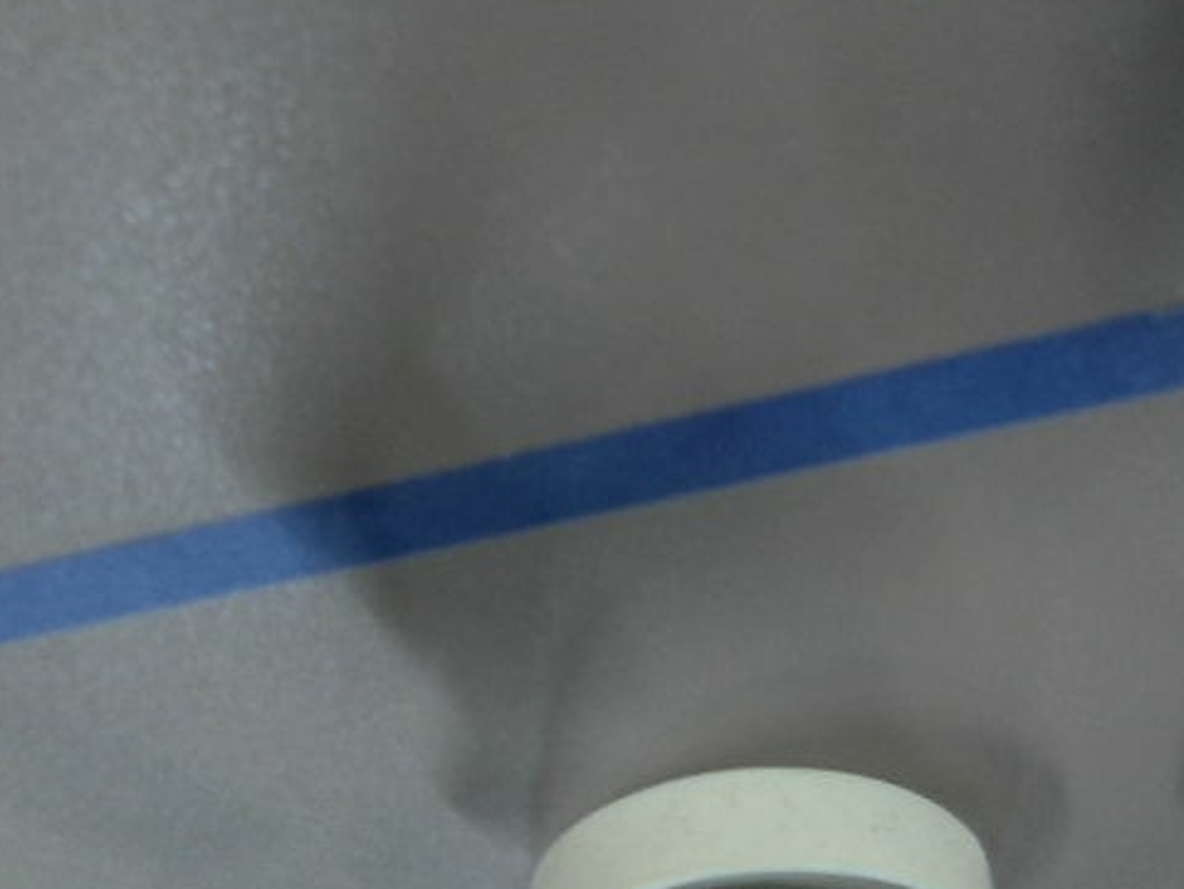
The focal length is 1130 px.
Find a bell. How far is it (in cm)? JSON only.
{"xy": [762, 868], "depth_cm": 13.9}
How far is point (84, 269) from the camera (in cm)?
10.7
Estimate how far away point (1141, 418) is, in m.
0.123
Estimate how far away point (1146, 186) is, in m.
0.105
